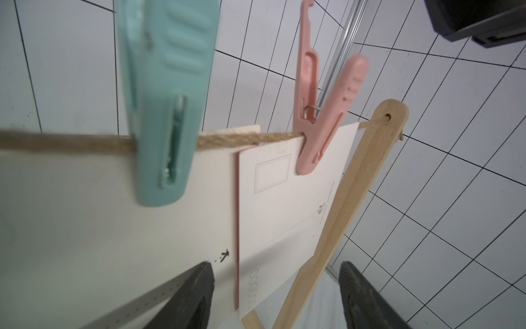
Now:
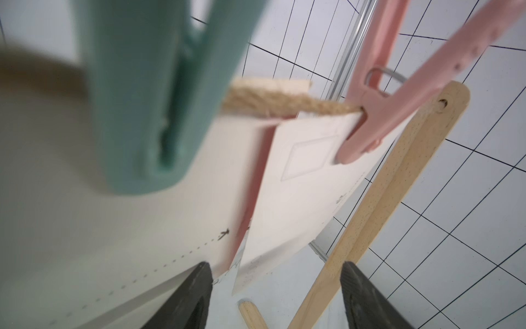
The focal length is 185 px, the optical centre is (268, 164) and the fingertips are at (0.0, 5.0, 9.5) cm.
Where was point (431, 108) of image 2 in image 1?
[380, 121]
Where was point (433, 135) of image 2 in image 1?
[382, 143]
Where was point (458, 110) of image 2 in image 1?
[398, 122]
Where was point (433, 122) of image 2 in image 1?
[382, 132]
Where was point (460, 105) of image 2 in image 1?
[399, 118]
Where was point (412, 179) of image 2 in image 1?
[370, 178]
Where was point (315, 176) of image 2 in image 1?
[284, 187]
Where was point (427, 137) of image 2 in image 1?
[378, 144]
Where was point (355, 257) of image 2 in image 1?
[329, 247]
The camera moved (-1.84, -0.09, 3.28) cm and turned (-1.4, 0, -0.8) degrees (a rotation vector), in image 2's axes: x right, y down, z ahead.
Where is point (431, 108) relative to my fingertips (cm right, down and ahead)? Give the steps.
Match in image 1: (380, 121)
Lens distortion: small
With the camera's turn undone = (380, 121) rotated by (1.4, 0, 0.8) degrees = (381, 118)
Parallax in x = 381 - 431 = -50 px
Pixels from centre = 381 - 268 = 113 px
Depth = (focal length · move right - pixels from centre · move ahead) / parallax = (185 · (-1.84) - 113 · 3.28) / (-50) = (-340.4 - 370.64) / (-50) = -711.04 / (-50) = 14.2 cm
Right of the camera ≈ 12.6 cm
Down from the camera ≈ -4.1 cm
Offset = (right, down, depth) - fingertips = (12.6, -4.1, 14.2) - (0.0, 5.0, 9.5) = (12.6, -9.1, 4.7) cm
Is that point where the fingertips would close? no
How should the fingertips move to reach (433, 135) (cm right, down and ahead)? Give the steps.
Match in image 1: (382, 143)
Lens distortion: small
With the camera's turn undone = (382, 143) rotated by (1.4, 0, 0.8) degrees = (383, 140)
Parallax in x = 383 - 433 = -50 px
Pixels from centre = 383 - 268 = 115 px
Depth = (focal length · move right - pixels from centre · move ahead) / parallax = (185 · (-1.84) - 115 · 3.28) / (-50) = (-340.4 - 377.2) / (-50) = -717.6 / (-50) = 14.4 cm
Right of the camera = (x - centre x) · depth / focal length = (433 - 268) · 14.4 / 185 = 12.8 cm
Down from the camera = (y - centre y) · depth / focal length = (135 - 164) · 14.4 / 185 = -2.3 cm
Offset = (right, down, depth) - fingertips = (12.8, -2.3, 14.4) - (0.0, 5.0, 9.5) = (12.8, -7.3, 4.9) cm
Is that point where the fingertips would close? no
